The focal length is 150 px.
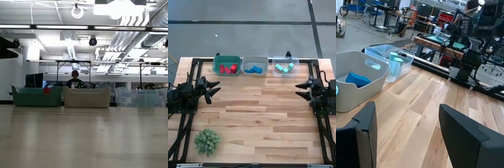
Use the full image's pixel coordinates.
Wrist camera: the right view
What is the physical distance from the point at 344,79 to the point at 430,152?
1.042 ft

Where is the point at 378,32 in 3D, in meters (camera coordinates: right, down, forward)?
(-1.360, -1.659, 4.810)

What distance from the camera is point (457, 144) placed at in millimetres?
79

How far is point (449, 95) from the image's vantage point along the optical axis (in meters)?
0.58

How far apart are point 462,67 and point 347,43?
126.21 inches

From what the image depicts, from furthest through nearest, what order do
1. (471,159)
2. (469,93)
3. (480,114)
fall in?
(469,93)
(480,114)
(471,159)

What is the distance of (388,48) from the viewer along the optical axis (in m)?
0.64

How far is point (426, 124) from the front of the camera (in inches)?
14.99

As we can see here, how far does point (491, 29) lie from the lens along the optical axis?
54.4 cm

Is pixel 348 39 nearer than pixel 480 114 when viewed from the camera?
No

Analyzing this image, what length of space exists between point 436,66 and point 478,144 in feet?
2.52

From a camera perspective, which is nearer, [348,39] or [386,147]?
[386,147]

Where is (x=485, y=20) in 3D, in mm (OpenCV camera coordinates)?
(226, -218, 541)

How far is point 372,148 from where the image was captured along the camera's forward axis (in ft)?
0.22

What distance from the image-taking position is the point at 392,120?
1.155ft

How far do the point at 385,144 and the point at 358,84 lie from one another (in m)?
0.18

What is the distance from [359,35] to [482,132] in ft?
14.97

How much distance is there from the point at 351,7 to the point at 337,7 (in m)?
1.22

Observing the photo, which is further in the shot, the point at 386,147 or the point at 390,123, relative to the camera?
the point at 390,123

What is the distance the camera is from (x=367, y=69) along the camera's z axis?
468mm

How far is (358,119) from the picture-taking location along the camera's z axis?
0.07m

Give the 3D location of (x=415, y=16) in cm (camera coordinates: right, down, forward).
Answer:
(-13.1, -186.4, 418.8)

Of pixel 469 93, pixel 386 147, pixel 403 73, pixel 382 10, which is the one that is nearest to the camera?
pixel 386 147
